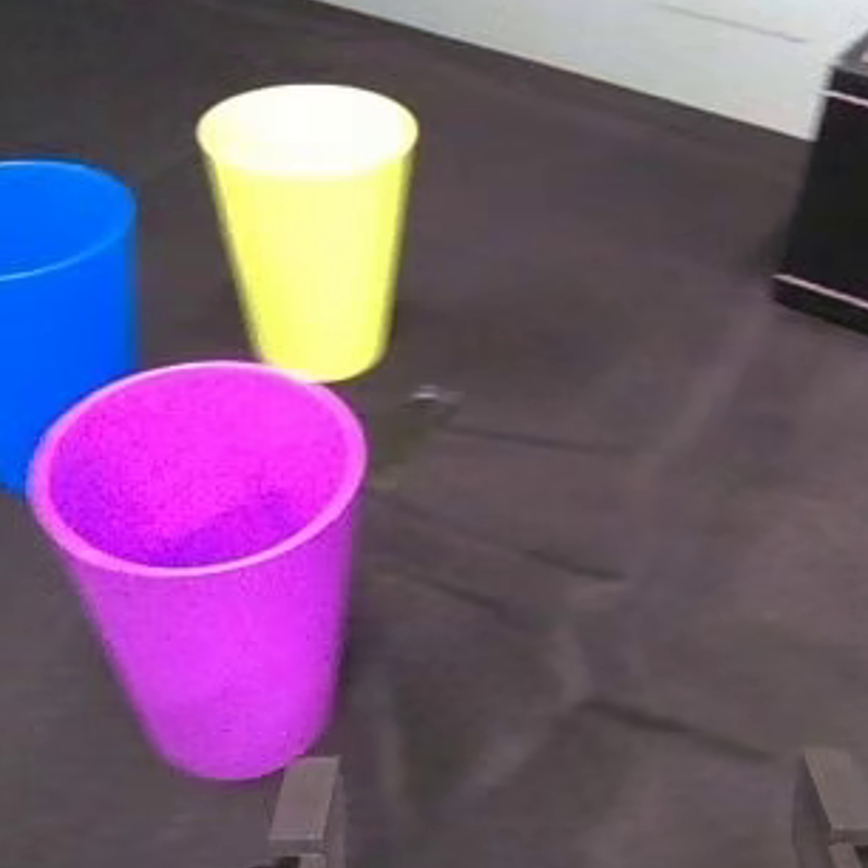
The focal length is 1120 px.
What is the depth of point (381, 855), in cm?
24.7
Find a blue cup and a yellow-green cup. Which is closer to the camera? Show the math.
Blue cup: pixel (12, 299), depth ≈ 27.1 cm
Yellow-green cup: pixel (310, 217), depth ≈ 32.6 cm
Compare the depths: 27.1 < 32.6
Answer: blue cup
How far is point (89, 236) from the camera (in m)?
0.321
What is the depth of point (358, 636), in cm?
29.4
